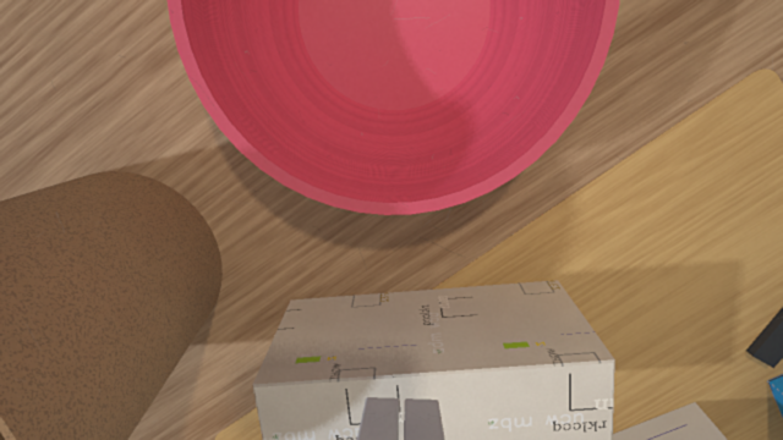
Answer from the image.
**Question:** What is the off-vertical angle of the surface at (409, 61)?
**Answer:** about 90°

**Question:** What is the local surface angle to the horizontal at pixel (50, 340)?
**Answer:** about 88°

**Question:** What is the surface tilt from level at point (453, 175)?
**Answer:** about 80°

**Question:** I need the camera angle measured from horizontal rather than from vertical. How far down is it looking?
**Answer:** about 74°

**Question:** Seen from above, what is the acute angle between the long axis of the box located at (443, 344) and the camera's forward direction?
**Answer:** about 82°

